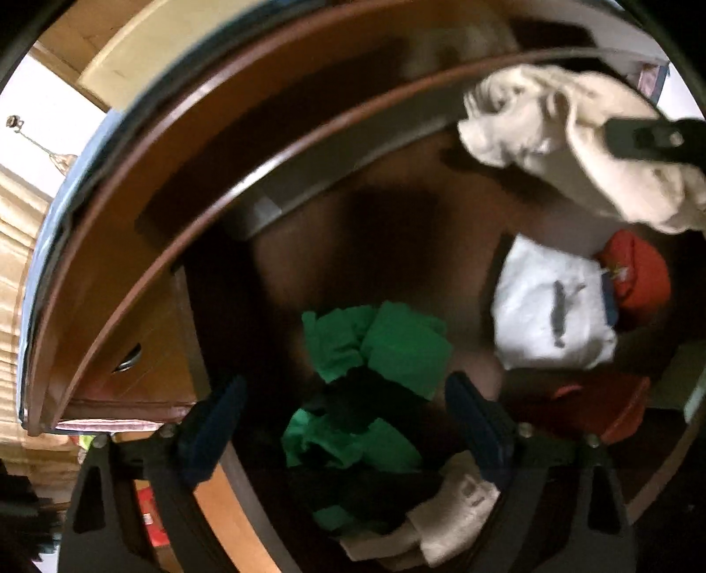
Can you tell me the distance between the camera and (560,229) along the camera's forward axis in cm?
14.1

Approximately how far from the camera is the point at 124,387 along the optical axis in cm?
26.0

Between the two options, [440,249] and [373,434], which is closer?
[373,434]

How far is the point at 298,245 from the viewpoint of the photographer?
186 millimetres

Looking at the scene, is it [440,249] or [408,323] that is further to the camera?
[440,249]

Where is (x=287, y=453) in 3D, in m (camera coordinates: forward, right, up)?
(0.108, -0.026, -0.069)

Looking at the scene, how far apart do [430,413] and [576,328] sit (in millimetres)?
94

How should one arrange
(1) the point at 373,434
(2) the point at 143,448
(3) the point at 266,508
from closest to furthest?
(2) the point at 143,448
(3) the point at 266,508
(1) the point at 373,434

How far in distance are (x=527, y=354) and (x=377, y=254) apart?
0.365ft

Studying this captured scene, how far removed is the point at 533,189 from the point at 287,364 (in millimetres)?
214

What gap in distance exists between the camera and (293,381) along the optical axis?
0.163 m

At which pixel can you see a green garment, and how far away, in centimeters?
(388, 348), 11.3 centimeters

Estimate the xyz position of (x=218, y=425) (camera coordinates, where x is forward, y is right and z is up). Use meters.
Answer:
(0.079, -0.044, -0.043)

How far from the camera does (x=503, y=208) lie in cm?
15.7

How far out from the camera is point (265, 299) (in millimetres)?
181

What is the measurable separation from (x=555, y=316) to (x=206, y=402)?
0.171m

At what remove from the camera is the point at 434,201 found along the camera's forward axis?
172 mm

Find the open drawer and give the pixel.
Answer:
(397,247)

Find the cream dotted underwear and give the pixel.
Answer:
(574, 146)

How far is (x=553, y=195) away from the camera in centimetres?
14.6
